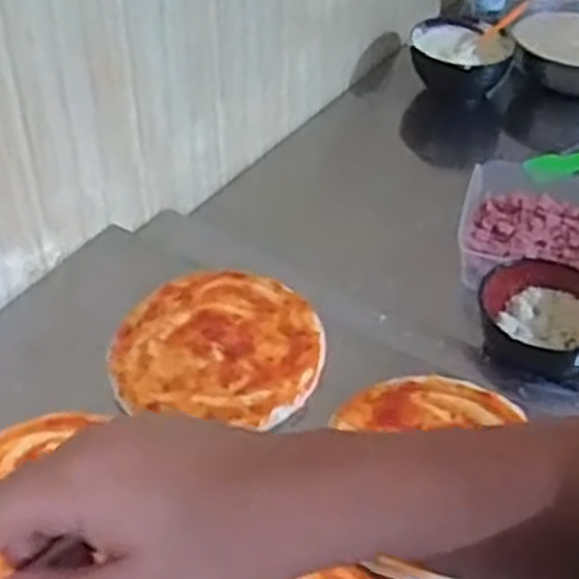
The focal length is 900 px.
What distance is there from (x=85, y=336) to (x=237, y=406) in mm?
223

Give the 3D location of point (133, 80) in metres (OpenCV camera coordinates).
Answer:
(-0.177, -0.236, 1.017)

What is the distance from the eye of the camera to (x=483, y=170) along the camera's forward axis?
114.9cm

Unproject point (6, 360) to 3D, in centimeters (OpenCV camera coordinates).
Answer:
(-28.6, 7.0, 95.0)

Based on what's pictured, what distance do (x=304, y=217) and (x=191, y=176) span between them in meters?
0.19

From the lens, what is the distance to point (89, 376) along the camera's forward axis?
0.97 m

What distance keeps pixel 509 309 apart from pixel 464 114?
49.8 cm

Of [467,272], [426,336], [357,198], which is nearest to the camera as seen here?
[426,336]

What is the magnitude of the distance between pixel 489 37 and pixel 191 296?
0.77m

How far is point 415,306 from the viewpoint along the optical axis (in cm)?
106.1

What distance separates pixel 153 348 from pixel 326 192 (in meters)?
0.50

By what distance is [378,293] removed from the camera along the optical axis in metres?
1.07

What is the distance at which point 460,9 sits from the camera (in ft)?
5.43

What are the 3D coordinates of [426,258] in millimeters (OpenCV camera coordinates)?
(200, -45, 1300)

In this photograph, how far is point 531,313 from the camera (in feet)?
3.36

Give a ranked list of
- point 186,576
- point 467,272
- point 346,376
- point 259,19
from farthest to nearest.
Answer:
point 259,19 → point 467,272 → point 346,376 → point 186,576

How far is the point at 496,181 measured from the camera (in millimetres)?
1167

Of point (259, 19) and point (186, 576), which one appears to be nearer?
point (186, 576)

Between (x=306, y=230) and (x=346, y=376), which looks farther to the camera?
(x=306, y=230)

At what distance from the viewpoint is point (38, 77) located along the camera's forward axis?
89.2 cm

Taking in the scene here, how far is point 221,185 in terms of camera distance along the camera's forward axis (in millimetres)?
1239

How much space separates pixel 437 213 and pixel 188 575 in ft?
3.52
